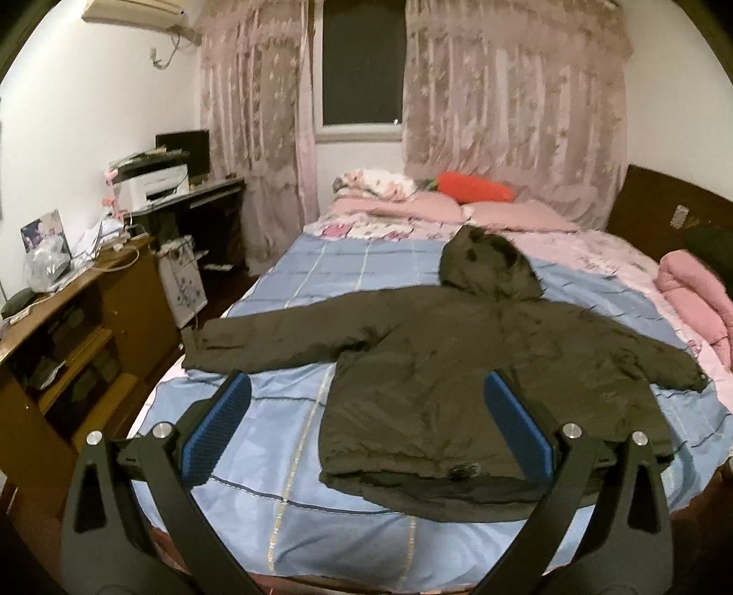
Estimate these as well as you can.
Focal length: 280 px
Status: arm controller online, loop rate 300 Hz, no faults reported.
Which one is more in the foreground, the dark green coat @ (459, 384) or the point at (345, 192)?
the dark green coat @ (459, 384)
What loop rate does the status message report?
It reports 300 Hz.
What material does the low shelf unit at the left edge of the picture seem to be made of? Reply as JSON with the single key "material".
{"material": "wood"}
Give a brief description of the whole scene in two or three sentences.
This is a bedroom with a large bed, on which a dark hooded jacket is spread out with its sleeves extended. Pink patterned curtains hang around a dark window behind the bed, and wooden furniture with household clutter stands along the left wall. Two dark gripper jaws with blue pads reach in from the bottom of the view.
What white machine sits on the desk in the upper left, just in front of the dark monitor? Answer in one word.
Printer
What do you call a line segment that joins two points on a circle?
A line segment joining two points on a circle is called a chord.
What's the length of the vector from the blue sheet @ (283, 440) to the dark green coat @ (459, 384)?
0.278 m
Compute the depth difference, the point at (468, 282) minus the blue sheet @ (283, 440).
0.322 m
